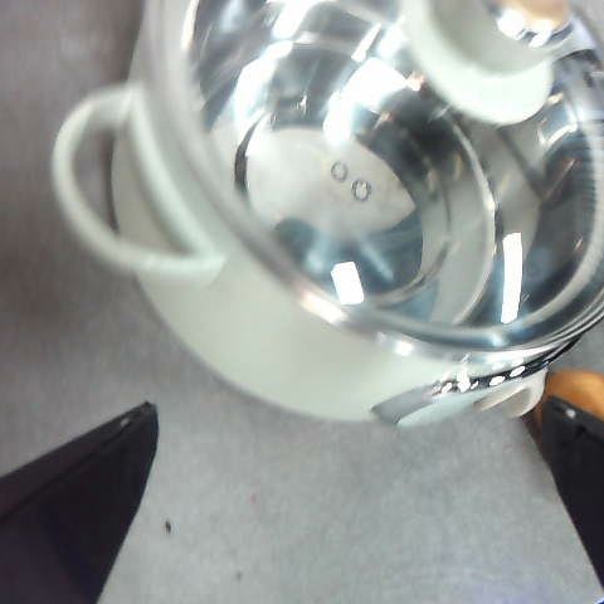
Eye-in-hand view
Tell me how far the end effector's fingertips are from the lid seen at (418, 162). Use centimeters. 27.4cm
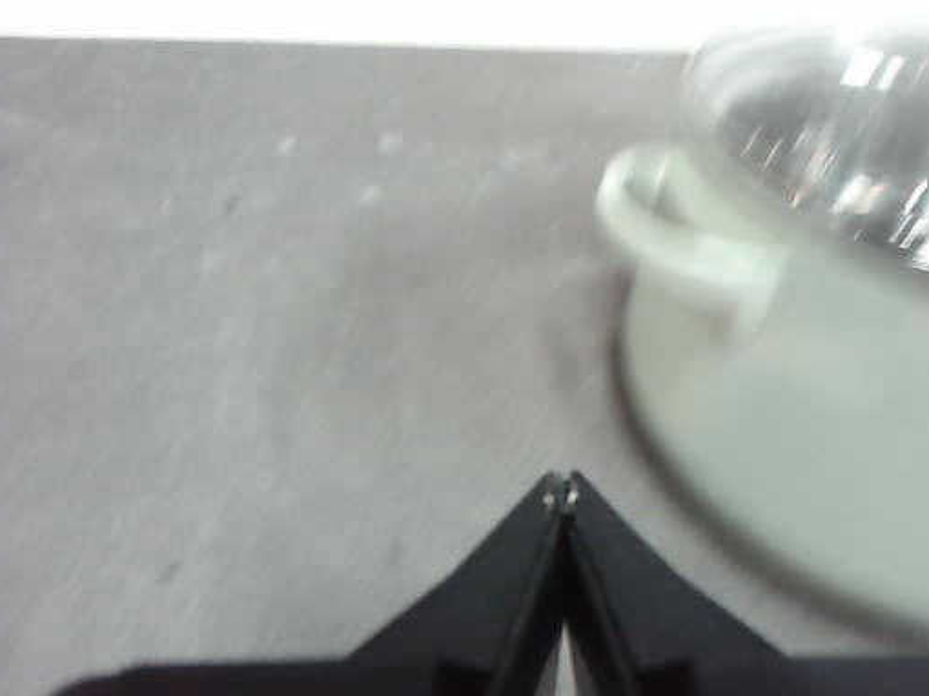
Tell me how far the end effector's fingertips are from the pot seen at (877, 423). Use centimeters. 13.4cm
